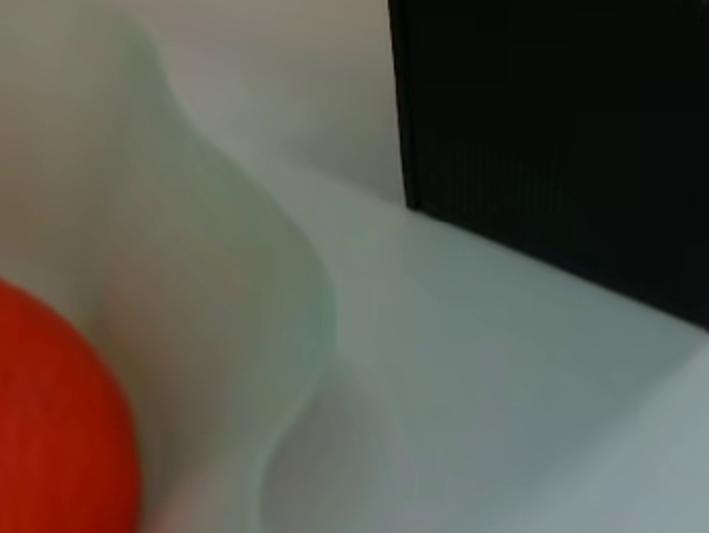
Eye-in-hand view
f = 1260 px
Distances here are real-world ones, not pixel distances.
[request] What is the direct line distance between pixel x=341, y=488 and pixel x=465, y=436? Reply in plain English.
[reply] Approximately 27 millimeters.
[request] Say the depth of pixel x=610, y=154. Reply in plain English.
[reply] 219 millimeters, roughly.
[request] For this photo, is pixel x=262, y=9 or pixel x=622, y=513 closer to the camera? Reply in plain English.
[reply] I'd say pixel x=622, y=513.
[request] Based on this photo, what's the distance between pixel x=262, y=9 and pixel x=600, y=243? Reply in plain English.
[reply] About 106 millimeters, straight-line.
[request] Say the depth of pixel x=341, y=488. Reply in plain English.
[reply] 244 millimeters or so.
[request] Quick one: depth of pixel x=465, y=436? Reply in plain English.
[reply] Maybe 247 millimeters.
